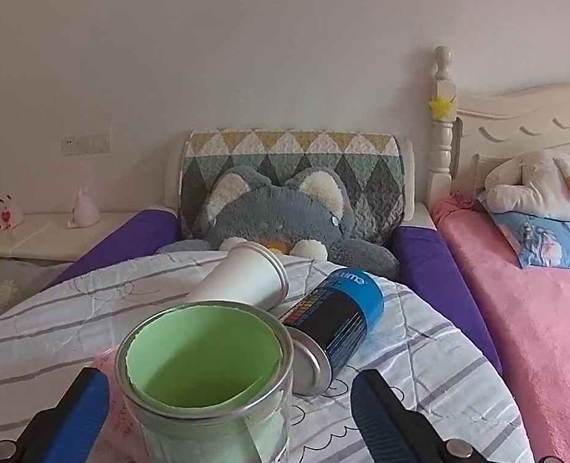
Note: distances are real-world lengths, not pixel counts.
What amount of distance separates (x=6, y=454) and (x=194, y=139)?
117.6cm

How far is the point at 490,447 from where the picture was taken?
209mm

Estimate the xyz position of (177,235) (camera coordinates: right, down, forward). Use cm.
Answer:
(-31.6, 0.9, 108.1)

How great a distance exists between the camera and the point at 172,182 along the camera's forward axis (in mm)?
1125

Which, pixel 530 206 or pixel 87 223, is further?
pixel 87 223

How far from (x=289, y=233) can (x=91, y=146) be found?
0.935 meters

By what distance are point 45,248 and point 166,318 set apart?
1.249 m

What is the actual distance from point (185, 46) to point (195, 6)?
15.1 cm

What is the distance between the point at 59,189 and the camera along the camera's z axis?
141.8cm

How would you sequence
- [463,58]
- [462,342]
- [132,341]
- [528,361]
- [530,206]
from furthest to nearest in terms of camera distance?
[463,58]
[530,206]
[528,361]
[462,342]
[132,341]

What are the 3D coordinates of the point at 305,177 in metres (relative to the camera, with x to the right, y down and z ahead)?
(0.056, -0.143, 0.992)

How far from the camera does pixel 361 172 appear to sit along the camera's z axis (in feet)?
3.424

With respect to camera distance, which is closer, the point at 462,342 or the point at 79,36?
the point at 462,342

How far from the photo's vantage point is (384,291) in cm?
41.0

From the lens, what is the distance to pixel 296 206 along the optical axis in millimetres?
946

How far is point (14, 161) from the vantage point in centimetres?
140.4

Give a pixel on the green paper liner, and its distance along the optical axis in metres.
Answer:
(208, 418), 0.107 metres

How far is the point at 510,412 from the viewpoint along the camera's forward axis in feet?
0.799
